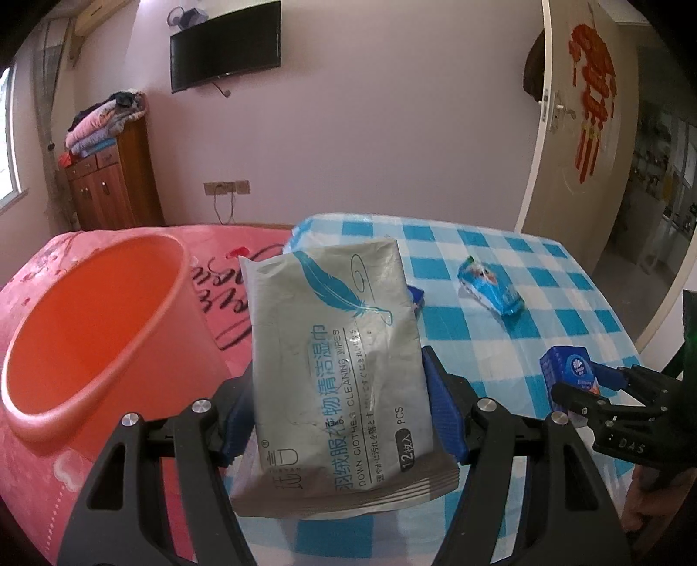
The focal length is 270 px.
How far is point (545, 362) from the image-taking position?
0.171m

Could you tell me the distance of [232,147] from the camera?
4.410ft

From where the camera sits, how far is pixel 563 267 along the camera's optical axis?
1.334ft

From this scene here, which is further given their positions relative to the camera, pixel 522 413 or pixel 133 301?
pixel 133 301

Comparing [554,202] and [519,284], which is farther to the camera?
[554,202]

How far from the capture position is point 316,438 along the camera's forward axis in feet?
0.270

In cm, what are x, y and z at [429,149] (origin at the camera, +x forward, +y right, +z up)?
(124.5, 45.4, 71.9)

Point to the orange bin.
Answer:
[94,322]

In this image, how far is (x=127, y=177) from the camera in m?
1.220

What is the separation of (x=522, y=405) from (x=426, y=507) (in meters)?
0.142

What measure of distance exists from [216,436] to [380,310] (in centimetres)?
8.4

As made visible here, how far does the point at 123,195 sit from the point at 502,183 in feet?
7.877

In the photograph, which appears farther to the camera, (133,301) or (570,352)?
(133,301)

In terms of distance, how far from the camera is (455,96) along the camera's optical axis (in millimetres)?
1031

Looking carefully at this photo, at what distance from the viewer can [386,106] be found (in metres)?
1.130

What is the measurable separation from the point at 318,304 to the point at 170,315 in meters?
0.090

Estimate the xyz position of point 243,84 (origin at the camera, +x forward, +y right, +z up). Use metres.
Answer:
(1.097, -0.562, 1.109)

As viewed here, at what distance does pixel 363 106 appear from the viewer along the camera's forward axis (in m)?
1.146
